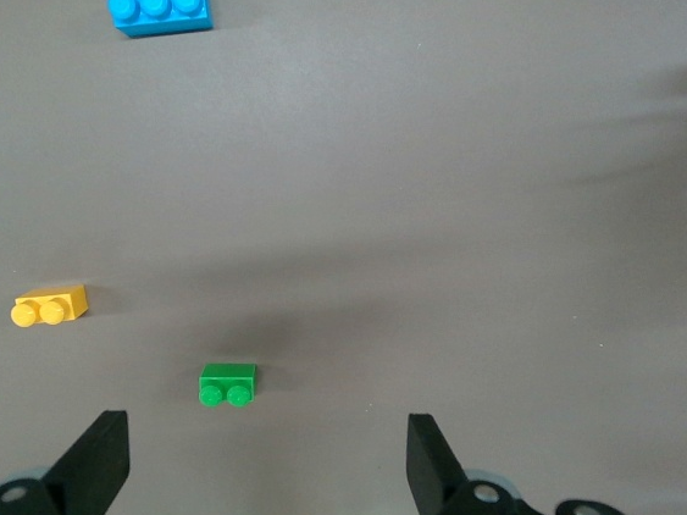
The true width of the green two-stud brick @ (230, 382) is 63 millimetres.
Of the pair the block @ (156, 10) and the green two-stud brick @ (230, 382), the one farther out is the green two-stud brick.
